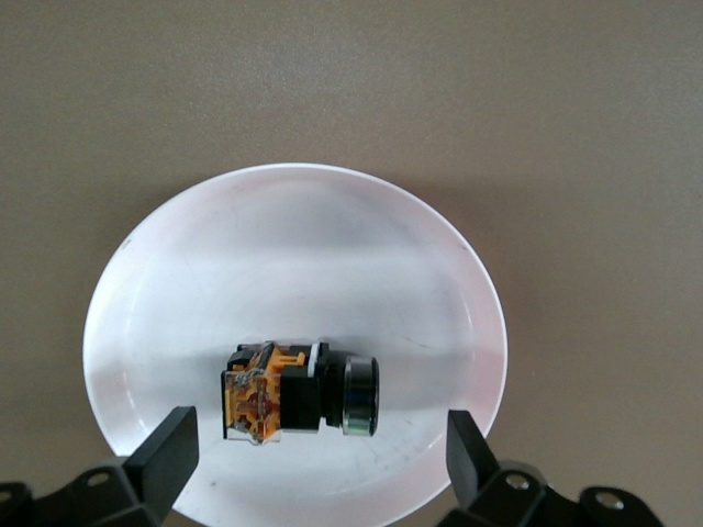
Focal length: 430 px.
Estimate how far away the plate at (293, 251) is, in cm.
18.7
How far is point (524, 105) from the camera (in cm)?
18.3
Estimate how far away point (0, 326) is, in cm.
19.3
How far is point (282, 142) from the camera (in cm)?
18.1
